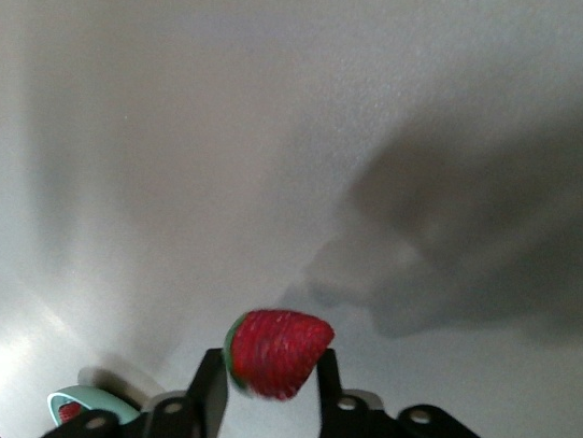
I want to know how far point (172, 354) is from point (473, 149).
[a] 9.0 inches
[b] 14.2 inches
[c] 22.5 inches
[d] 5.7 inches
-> a
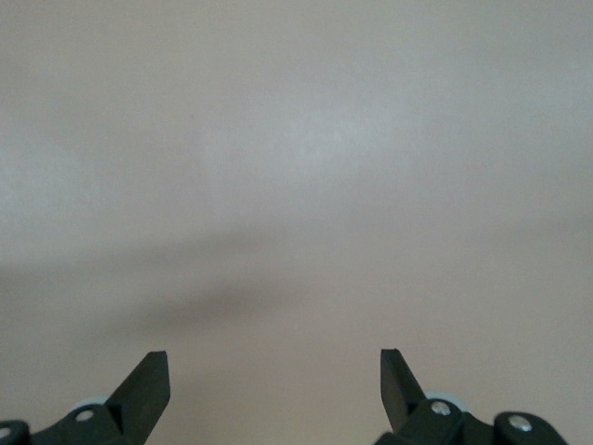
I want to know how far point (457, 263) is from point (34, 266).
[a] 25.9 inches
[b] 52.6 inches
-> a
